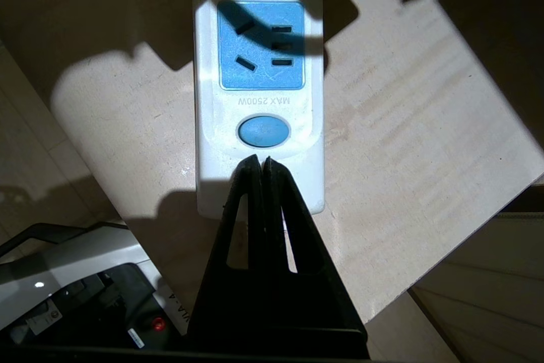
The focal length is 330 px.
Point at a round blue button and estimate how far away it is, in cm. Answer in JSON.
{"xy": [264, 131], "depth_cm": 13.2}
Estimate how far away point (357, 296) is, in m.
0.172
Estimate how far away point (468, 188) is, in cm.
18.3
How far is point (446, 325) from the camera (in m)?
0.947
